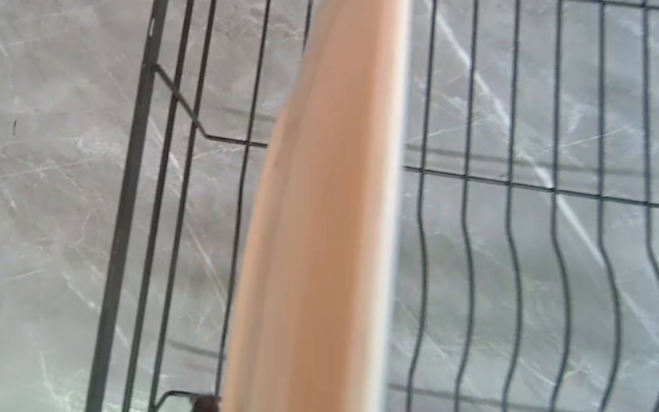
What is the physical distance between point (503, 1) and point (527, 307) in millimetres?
184

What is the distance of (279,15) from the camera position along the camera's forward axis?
338mm

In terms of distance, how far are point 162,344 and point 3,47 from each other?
8.10 inches

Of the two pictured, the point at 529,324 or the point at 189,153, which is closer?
the point at 189,153

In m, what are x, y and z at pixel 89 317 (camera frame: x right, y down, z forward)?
(-0.145, 0.062, 0.307)

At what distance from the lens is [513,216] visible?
0.351 m

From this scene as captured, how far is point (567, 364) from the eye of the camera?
13.81 inches

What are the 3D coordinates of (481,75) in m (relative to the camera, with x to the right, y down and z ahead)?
(0.097, -0.082, 0.354)

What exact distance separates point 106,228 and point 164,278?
46mm

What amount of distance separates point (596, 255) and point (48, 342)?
336mm

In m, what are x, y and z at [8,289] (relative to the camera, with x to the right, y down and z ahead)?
(-0.195, 0.047, 0.300)

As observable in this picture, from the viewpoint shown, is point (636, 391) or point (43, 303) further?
point (636, 391)

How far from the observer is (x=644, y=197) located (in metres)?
0.367

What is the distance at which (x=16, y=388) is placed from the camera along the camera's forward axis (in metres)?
0.298

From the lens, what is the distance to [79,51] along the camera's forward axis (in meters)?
0.315

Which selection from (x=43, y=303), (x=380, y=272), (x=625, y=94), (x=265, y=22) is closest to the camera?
(x=380, y=272)

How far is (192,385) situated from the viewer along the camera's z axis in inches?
12.38

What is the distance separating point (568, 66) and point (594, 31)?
0.031 m

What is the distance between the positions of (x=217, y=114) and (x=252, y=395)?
270mm

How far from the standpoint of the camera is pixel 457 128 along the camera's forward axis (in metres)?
0.349

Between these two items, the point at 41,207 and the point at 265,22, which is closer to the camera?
the point at 41,207

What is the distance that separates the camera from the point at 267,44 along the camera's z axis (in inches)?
13.20

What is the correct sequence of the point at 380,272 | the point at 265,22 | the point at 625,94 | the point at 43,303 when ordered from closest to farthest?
1. the point at 380,272
2. the point at 43,303
3. the point at 265,22
4. the point at 625,94
